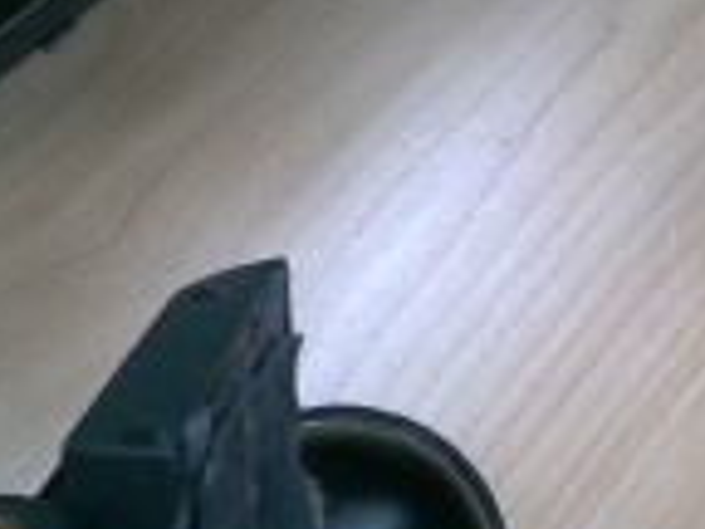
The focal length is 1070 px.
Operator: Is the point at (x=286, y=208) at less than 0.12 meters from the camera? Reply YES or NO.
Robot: NO.
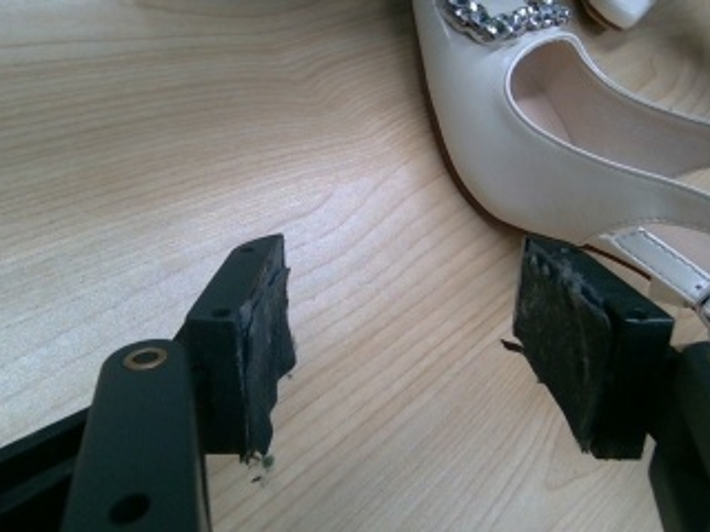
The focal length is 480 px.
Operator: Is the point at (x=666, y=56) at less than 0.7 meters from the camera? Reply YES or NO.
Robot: YES.
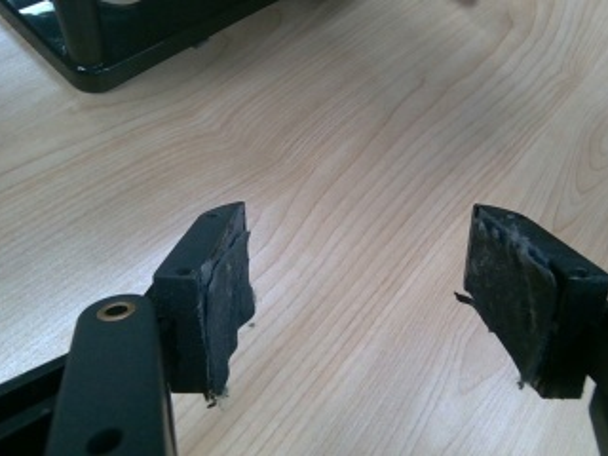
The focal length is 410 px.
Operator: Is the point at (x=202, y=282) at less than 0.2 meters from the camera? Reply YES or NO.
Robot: YES.
